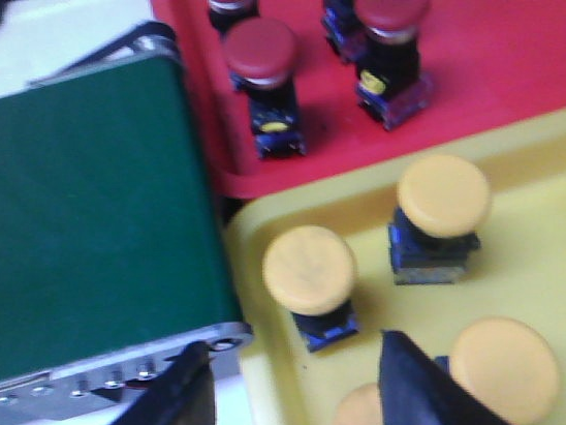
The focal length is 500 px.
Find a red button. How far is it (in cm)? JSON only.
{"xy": [259, 46], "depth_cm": 26.2}
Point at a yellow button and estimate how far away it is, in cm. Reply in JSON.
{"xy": [443, 191], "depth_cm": 21.7}
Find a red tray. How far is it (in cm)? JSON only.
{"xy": [505, 62], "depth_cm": 34.4}
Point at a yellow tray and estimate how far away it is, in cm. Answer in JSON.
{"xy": [546, 269], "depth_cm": 27.8}
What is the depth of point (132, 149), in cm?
25.1
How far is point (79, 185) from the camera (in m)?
0.24
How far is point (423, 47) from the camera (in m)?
0.36
